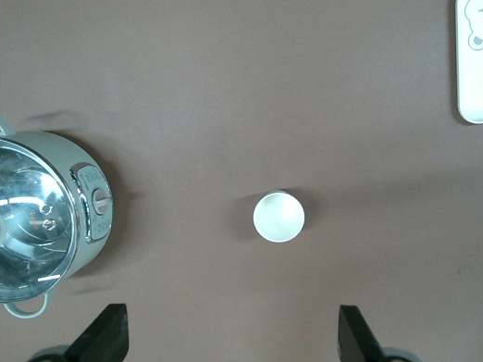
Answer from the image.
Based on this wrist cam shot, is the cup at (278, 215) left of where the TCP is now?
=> no
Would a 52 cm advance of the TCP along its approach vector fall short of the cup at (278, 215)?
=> no
